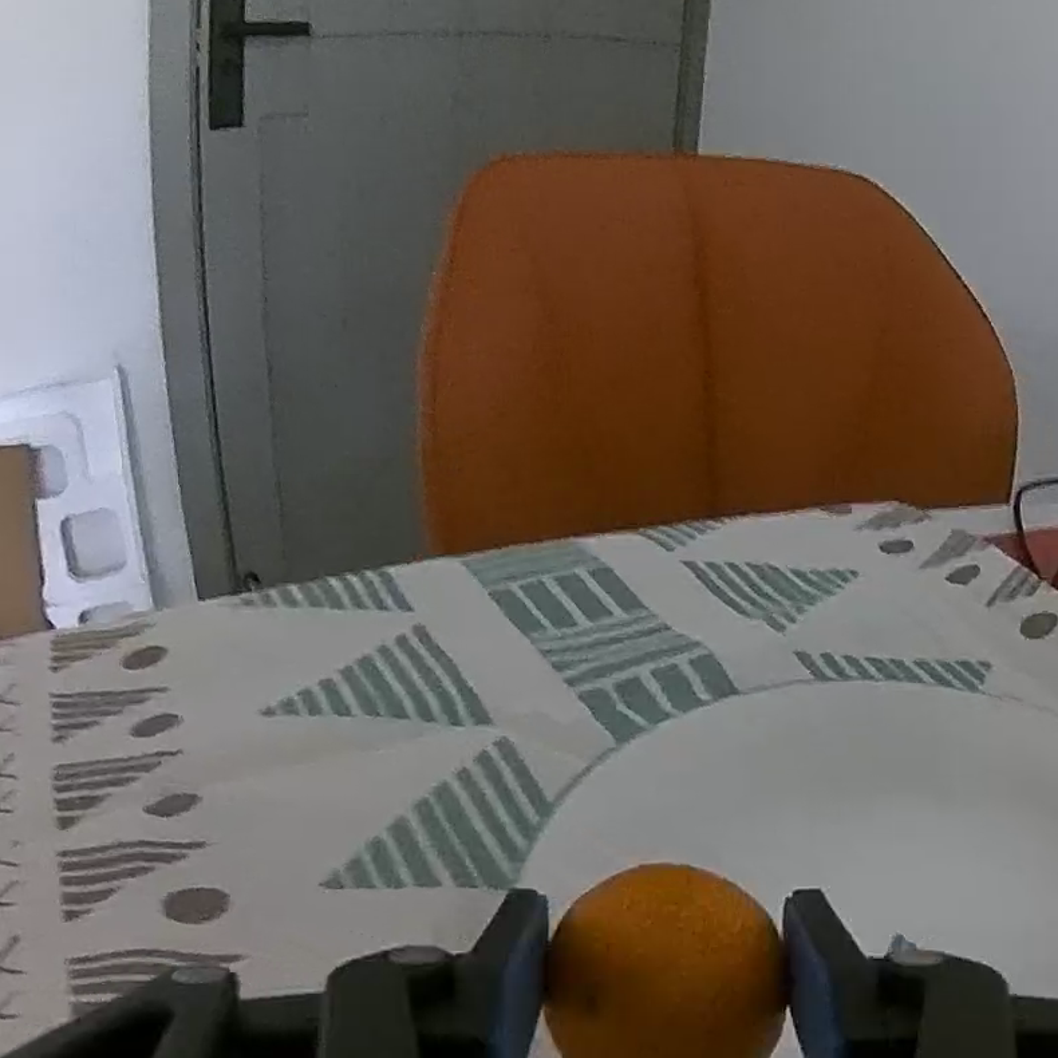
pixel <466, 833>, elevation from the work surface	0.0 inches.
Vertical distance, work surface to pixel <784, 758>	1.1 inches.
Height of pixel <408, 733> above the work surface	0.0 inches.
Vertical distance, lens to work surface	7.8 inches.
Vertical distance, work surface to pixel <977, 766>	1.1 inches.
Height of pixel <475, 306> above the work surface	2.5 inches.
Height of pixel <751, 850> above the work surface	0.7 inches.
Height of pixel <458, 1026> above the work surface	4.5 inches.
